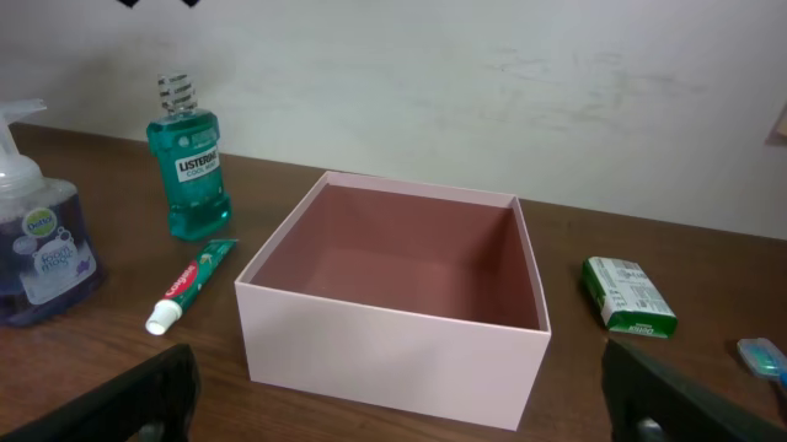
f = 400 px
- How far does the toothpaste tube @ 176,301 sit from the gripper fingertips? [mm]
- 302 millimeters
- Camera-to-container @ 370,274 range? [mm]
- 414 millimeters
- does the gripper need to shift right to line up with the teal mouthwash bottle
- Nope
- The container @ 370,274, left or right of the fingertips, and how much? [mm]
- 22 millimeters to the left
- From the tips of the fingers, how far forward along the approach axis is the teal mouthwash bottle? [mm]
- 328 millimeters
